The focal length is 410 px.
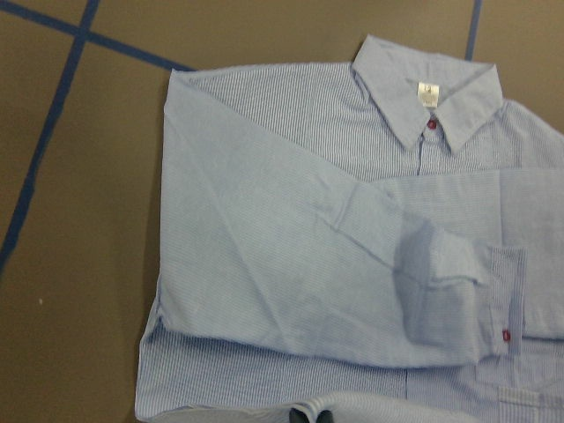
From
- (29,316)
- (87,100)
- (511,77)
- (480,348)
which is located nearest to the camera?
(29,316)

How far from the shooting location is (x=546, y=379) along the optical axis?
1.404 ft

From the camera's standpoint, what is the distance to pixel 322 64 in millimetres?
434

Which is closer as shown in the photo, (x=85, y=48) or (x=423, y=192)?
(x=85, y=48)

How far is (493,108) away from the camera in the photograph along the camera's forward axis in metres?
0.485

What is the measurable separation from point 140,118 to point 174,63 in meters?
0.063

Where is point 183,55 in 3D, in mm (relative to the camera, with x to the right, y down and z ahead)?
(-94, -152, 391)

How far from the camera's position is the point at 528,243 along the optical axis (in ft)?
1.485

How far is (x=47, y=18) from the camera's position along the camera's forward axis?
0.362 m

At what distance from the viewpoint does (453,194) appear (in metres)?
0.443

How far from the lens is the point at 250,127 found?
0.398m

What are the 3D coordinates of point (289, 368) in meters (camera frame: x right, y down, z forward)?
(0.006, 0.139, 0.368)

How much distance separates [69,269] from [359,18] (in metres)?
0.391

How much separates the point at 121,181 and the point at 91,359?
15.0cm

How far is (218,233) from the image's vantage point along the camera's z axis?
363mm

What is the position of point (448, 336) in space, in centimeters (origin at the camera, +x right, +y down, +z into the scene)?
(16.1, 11.8, 39.6)

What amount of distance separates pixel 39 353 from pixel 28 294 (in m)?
0.048

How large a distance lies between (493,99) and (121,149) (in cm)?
42.0

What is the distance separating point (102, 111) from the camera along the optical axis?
36.7cm

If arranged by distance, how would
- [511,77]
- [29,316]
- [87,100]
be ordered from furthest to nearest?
[511,77], [87,100], [29,316]

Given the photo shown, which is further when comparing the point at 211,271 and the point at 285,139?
the point at 285,139

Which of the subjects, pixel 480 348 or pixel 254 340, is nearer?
pixel 254 340

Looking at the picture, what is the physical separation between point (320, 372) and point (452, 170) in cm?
25.8
